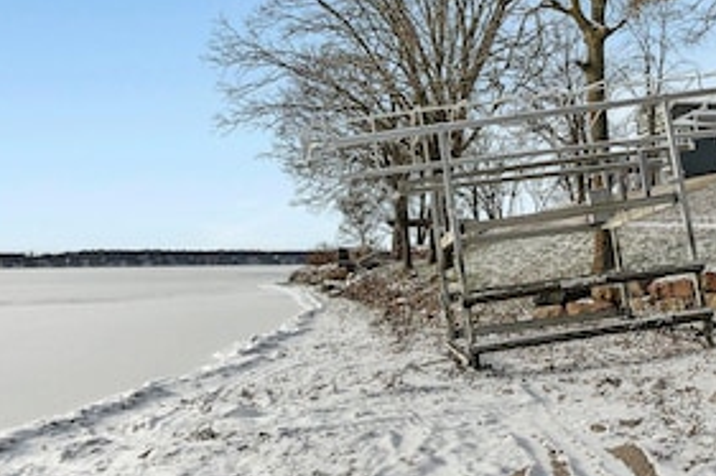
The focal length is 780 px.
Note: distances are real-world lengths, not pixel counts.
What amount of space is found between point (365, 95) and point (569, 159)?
12.3 m

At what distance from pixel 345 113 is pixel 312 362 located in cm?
1301

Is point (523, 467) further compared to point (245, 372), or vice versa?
point (245, 372)

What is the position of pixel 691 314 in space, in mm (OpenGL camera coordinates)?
(2719, -621, -6068)

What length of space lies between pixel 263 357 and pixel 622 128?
13202mm

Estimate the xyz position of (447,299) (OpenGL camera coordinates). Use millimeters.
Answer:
(841, -563, -7047)

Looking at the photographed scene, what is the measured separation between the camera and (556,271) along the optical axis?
13.5 metres

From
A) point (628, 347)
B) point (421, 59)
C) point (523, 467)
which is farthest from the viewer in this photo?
point (421, 59)

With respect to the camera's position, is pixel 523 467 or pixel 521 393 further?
pixel 521 393

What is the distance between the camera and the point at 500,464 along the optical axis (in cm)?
381

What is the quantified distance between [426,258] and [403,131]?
22.1 meters

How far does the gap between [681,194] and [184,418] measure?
433 cm

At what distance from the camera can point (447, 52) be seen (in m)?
18.6

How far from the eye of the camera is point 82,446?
16.7ft

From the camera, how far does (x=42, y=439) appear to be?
5405mm

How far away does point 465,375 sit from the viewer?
6198 mm

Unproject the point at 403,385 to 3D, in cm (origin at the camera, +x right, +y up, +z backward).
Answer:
(38, -115, -601)

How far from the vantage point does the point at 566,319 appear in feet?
23.7

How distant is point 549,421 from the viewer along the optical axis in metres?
4.56

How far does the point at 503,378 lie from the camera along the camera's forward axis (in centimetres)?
597

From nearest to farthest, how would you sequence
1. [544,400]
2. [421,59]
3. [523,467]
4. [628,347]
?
1. [523,467]
2. [544,400]
3. [628,347]
4. [421,59]

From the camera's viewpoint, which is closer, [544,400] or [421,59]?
[544,400]

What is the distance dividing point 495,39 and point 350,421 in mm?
14938
